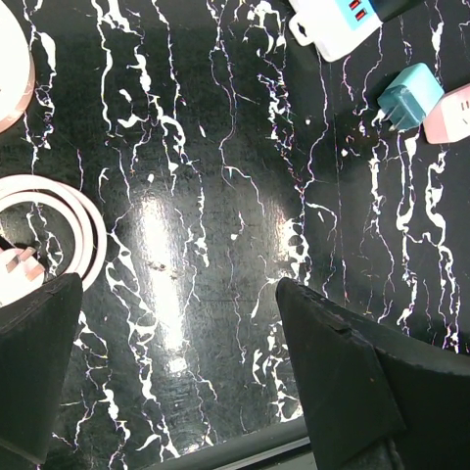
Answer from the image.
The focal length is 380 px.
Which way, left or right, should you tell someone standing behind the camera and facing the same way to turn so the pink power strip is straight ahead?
right
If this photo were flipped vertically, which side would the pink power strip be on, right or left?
right
